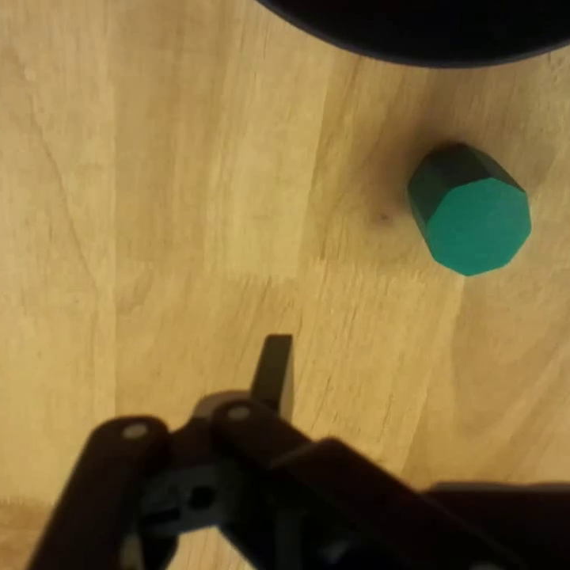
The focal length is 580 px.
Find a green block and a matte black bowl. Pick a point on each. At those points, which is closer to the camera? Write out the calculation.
Green block: at (467, 199), depth ≈ 20.2 cm
Matte black bowl: at (418, 32), depth ≈ 16.1 cm
Depths: 16.1 < 20.2
Closer: matte black bowl
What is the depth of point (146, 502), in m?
0.097
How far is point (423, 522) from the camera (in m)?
0.078
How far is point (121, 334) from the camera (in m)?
0.265
